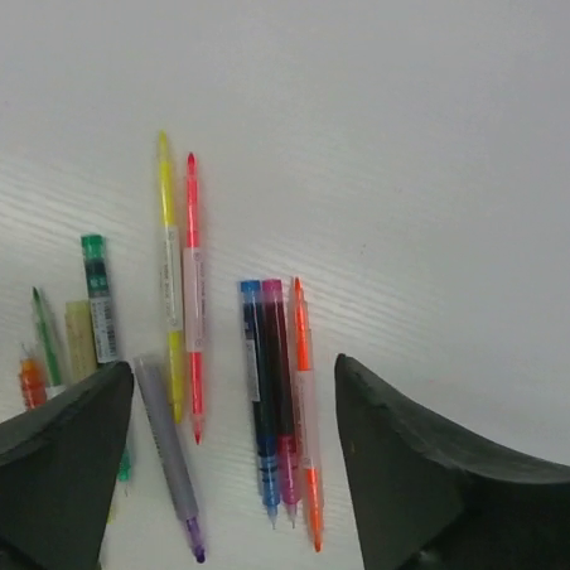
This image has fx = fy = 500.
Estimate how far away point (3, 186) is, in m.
0.22
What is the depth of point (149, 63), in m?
0.23
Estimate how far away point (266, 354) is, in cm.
23.9
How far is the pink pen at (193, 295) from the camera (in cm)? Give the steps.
Physical size ≈ 13.6 cm
Edge pixels: (189, 154), (199, 443)
Size in pixels = √((199 - 189)² + (443 - 154)²) = 289 px
Depth = focal length × physical size / size in pixels = 500 × 13.6 / 289 = 23.5 cm
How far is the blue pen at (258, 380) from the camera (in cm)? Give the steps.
Physical size ≈ 12.3 cm
Edge pixels: (248, 280), (274, 526)
Size in pixels = √((274 - 248)² + (526 - 280)²) = 247 px
Depth = focal length × physical size / size in pixels = 500 × 12.3 / 247 = 24.9 cm
